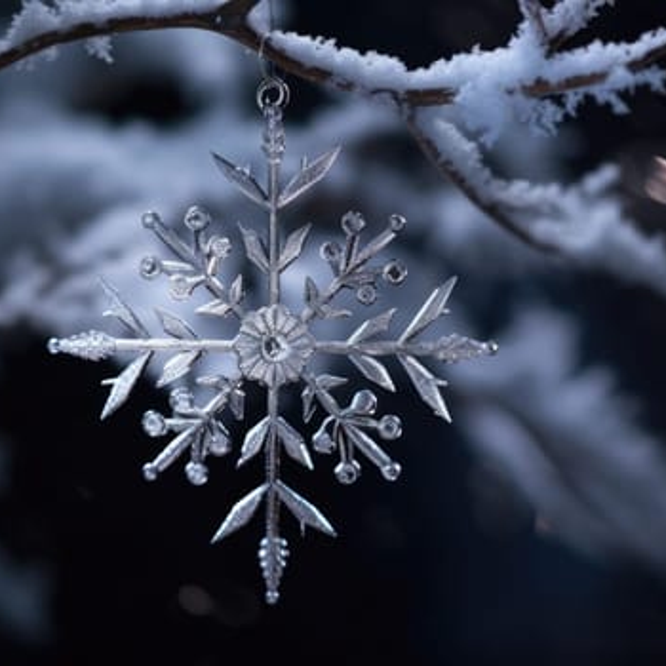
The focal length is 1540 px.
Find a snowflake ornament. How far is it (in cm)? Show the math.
Pixel: (273, 349)
Opposite edges: (273, 78), (276, 600)
Apparent size = sqrt((276 - 273)^2 + (600 - 78)^2) = 522 px
Actual size ≈ 11.5 cm
Distance from the camera = focal length * actual size / apparent size = 1540 * 11.5 / 522 = 33.9 cm
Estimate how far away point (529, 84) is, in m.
0.305
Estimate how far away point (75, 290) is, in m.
0.414
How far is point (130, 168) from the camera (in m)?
0.502
